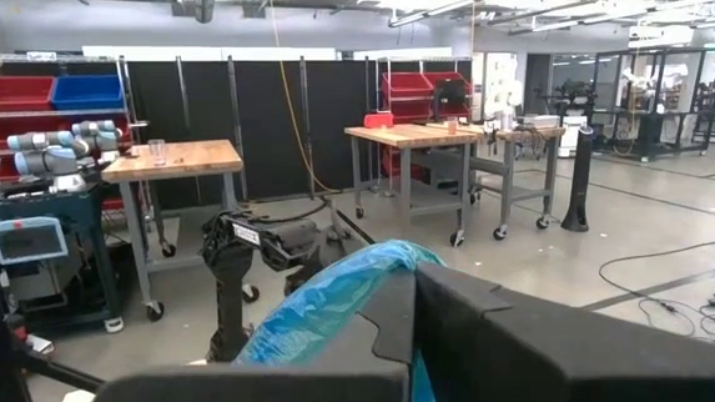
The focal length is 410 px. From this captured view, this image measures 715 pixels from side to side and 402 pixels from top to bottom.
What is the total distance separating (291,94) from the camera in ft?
15.79

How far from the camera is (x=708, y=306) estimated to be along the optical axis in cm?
247.3

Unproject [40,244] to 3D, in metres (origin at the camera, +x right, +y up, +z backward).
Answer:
(-1.689, -0.230, -2.193)

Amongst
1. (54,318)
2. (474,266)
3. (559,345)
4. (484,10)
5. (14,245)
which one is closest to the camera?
(559,345)

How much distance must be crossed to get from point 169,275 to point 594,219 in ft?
13.00

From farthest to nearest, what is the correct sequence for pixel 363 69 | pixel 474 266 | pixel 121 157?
pixel 363 69 > pixel 474 266 > pixel 121 157

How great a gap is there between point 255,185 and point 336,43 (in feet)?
7.86

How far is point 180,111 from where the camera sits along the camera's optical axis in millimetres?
4484

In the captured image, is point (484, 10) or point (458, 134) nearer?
point (458, 134)

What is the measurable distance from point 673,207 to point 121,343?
5145 mm

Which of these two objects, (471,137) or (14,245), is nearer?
(14,245)

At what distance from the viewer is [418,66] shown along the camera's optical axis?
17.188 ft

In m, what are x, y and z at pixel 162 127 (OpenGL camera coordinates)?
(-2.105, 0.790, -4.448)

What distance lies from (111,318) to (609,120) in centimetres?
688.7

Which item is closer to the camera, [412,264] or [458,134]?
[412,264]

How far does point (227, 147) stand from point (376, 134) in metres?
1.27

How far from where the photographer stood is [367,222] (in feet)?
13.57

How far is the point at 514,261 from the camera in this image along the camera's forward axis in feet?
10.50

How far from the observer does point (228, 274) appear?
71.1cm

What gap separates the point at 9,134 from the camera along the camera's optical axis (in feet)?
11.68

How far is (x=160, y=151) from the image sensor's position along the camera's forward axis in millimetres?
2813

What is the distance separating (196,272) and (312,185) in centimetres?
217.0

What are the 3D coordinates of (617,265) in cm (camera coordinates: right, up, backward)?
(203.1, -50.2, -306.0)
